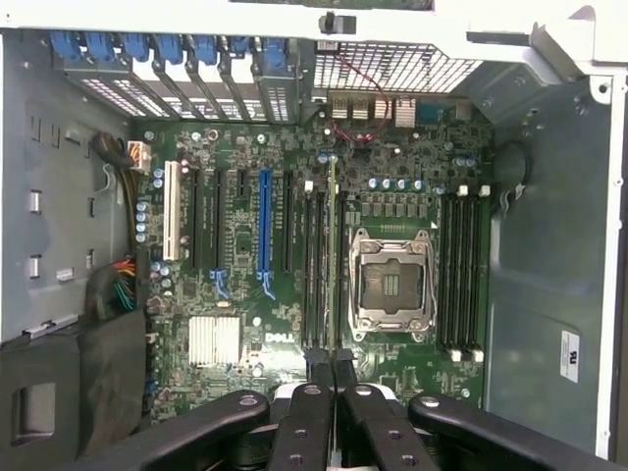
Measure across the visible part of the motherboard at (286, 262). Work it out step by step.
True size ~ 30.9 cm
Edge pixels: (150, 269), (488, 252)
Size in pixels = sqrt((488 - 150)**2 + (269 - 252)**2) = 338 px
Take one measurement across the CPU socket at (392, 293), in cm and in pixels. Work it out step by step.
True size ~ 8.4 cm
Edge pixels: (392, 240), (392, 332)
Size in pixels = 332 - 240 = 92 px
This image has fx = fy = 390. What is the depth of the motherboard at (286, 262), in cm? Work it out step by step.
Distance = focal length * true size / size in pixels = 390 * 30.9 / 338 = 35.7 cm
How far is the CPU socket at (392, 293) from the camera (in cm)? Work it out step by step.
Distance = focal length * true size / size in pixels = 390 * 8.4 / 92 = 35.6 cm
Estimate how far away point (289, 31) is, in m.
0.20
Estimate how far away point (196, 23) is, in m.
0.20
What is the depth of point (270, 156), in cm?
35.1
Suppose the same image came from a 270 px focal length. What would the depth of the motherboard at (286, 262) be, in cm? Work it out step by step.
Distance = focal length * true size / size in pixels = 270 * 30.9 / 338 = 24.7 cm
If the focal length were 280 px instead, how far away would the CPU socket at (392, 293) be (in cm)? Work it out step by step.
Distance = focal length * true size / size in pixels = 280 * 8.4 / 92 = 25.6 cm
